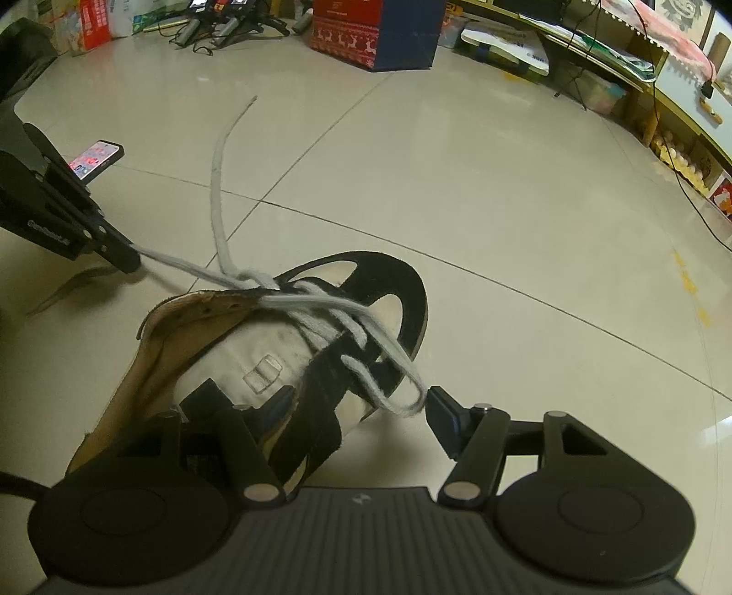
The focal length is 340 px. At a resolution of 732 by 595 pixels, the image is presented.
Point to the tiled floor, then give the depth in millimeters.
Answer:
(458, 183), 349 millimeters

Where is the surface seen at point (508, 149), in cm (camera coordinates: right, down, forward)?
(21.6, -23.6, 42.5)

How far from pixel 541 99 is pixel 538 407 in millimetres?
810

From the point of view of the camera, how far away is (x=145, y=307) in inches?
8.68

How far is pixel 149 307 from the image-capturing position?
0.221 meters

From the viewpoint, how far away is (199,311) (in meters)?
0.123

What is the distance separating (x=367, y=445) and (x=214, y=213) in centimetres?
23.4

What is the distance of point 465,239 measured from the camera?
11.83 inches

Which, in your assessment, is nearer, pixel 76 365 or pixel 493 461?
pixel 493 461

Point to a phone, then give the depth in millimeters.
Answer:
(96, 158), 299 millimeters

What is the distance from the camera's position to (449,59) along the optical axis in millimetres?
694

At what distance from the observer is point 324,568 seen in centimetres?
3.7

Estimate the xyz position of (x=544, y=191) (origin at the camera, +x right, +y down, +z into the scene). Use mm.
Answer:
(240, -155, 378)

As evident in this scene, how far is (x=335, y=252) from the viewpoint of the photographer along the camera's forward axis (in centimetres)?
27.1

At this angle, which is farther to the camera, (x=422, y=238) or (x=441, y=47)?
(x=441, y=47)

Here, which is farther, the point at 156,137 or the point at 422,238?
the point at 156,137

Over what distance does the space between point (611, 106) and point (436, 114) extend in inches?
32.99

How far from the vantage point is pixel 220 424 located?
0.081 meters

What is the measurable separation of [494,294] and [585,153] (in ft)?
1.611

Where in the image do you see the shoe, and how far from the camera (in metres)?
(284,348), 0.147 metres
